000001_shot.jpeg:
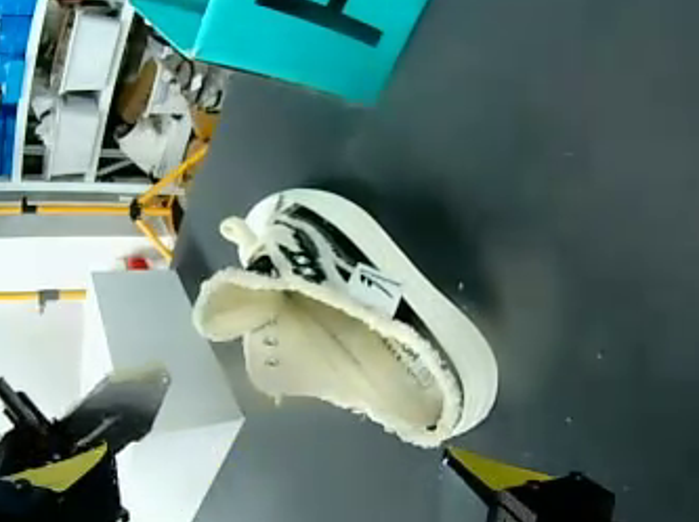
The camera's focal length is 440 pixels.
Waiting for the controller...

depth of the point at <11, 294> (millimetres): 1238
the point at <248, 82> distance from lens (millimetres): 497
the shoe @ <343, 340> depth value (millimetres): 295
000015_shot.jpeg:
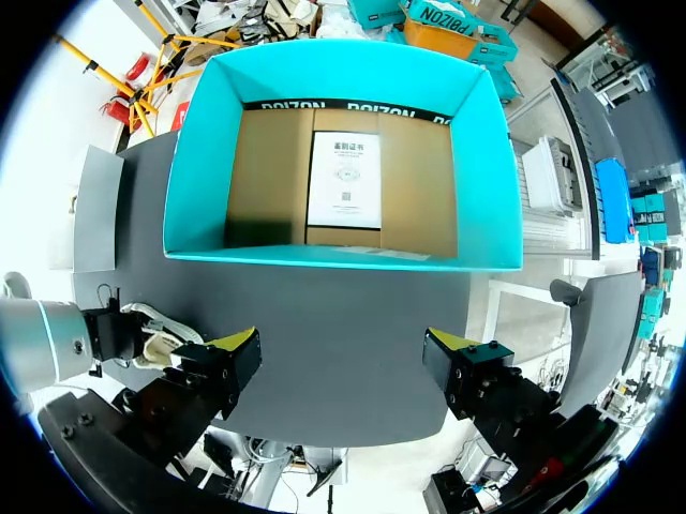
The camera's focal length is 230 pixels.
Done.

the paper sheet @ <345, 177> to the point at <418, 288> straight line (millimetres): 214
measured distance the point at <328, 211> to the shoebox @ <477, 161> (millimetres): 245
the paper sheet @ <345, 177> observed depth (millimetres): 346
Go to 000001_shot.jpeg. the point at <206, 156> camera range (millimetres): 578
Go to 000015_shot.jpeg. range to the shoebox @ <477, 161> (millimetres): 274
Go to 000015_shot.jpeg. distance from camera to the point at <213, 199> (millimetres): 292
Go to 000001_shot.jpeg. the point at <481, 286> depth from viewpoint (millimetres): 273
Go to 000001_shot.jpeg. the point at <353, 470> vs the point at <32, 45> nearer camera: point at <353, 470>
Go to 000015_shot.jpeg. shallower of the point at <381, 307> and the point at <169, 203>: point at <169, 203>
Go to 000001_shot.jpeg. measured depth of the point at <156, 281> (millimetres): 622
